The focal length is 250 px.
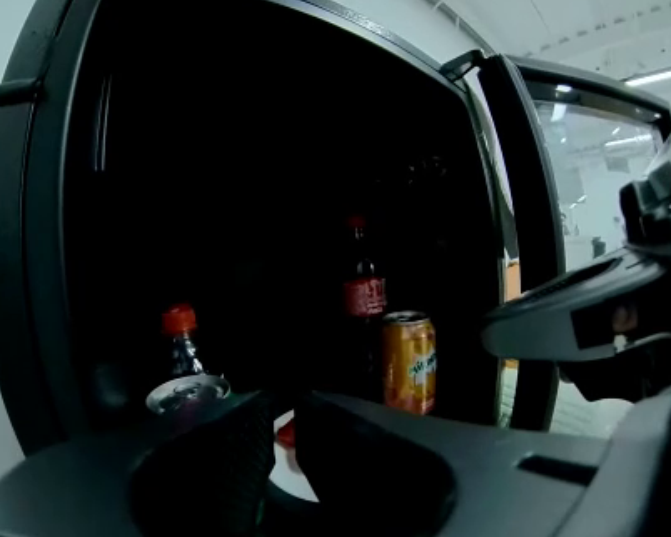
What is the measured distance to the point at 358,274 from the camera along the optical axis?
32.1 cm

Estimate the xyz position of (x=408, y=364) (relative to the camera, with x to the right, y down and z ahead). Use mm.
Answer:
(79, 101, 262)

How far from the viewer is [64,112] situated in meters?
0.046

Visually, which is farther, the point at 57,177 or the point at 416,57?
the point at 416,57

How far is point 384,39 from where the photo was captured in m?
0.163

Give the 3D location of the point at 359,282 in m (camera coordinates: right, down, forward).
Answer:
(0.029, 0.017, 0.308)

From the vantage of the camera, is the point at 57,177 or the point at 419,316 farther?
the point at 419,316

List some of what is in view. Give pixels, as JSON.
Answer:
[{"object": "plate", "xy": [289, 454]}]

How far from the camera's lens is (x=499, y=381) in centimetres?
25.5

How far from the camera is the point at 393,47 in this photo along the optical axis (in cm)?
16.8

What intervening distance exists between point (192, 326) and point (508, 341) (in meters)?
0.221

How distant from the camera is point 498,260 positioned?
0.252 m

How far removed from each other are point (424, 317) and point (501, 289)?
87 mm

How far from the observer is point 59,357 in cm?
4.8

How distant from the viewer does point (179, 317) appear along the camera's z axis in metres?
0.174

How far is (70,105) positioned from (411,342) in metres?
0.303

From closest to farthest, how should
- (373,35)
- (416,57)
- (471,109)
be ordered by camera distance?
(373,35)
(416,57)
(471,109)

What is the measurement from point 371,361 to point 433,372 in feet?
0.248
